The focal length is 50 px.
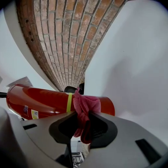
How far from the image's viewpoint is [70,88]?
2.212 feet

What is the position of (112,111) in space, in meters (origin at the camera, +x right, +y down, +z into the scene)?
(0.093, 0.089, 0.136)

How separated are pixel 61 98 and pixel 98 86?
0.213 meters

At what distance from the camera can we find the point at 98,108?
100 mm

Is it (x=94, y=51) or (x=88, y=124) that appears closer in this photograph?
(x=88, y=124)

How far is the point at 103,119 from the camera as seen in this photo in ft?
0.192

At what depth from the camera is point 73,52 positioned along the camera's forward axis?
0.441 meters

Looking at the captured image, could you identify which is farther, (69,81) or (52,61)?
(69,81)

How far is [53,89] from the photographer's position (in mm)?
1361

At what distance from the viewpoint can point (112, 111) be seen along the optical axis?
13.6cm

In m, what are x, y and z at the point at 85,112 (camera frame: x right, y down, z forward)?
(0.003, 0.057, 0.090)

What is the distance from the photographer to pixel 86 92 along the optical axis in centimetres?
49.8

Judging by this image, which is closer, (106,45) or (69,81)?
(106,45)

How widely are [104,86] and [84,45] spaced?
1.249 ft

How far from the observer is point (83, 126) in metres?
0.078

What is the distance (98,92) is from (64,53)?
495mm

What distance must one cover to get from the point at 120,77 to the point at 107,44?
0.232m
